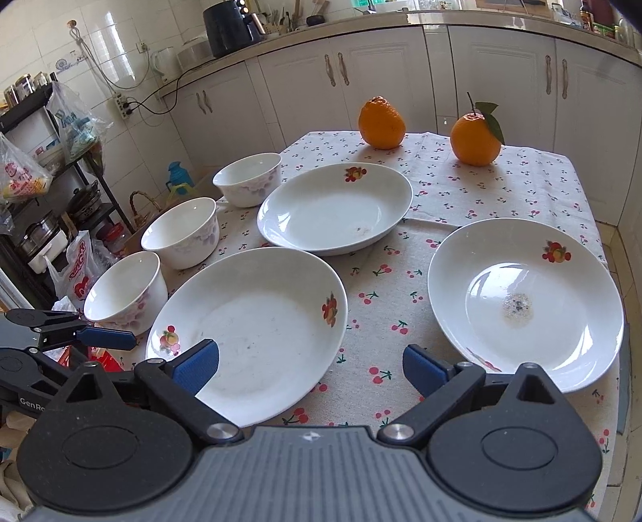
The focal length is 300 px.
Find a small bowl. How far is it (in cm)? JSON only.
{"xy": [246, 182], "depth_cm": 38.5}
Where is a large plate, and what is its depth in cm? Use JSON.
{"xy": [277, 330], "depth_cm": 25.6}
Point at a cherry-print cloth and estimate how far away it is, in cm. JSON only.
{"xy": [364, 386], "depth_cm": 20.5}
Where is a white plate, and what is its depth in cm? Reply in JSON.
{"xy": [509, 307], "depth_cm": 20.9}
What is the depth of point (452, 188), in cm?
36.0
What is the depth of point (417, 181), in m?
0.389
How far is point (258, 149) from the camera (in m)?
1.530
